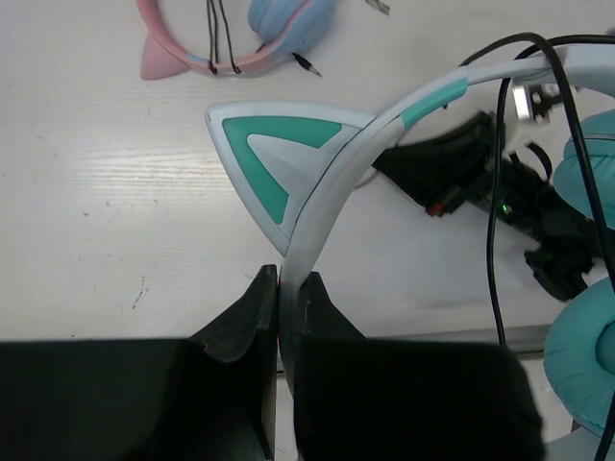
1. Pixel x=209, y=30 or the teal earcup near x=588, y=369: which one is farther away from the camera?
Between pixel x=209, y=30 and the teal earcup near x=588, y=369, the more distant from the lens is pixel x=209, y=30.
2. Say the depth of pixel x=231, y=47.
Relative to the camera, pixel x=231, y=47 sits at a depth of 39.8cm.
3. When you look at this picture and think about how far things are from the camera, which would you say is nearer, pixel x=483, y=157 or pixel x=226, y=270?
Measured from the camera, the closer of pixel x=483, y=157 and pixel x=226, y=270 is pixel x=483, y=157.
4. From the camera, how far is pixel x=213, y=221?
The distance between the camera and pixel x=213, y=221 comes out to 42.4cm.
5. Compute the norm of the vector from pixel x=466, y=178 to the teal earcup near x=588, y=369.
The straight-line distance between pixel x=466, y=178 and the teal earcup near x=588, y=369 is 24.7cm.
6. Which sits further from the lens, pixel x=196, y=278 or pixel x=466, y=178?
In this photo, of pixel x=466, y=178 and pixel x=196, y=278, the more distant one is pixel x=196, y=278.
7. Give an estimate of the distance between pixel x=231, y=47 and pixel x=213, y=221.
Measured in 3D, the distance from pixel x=231, y=47 to pixel x=213, y=221 is 18.7cm.
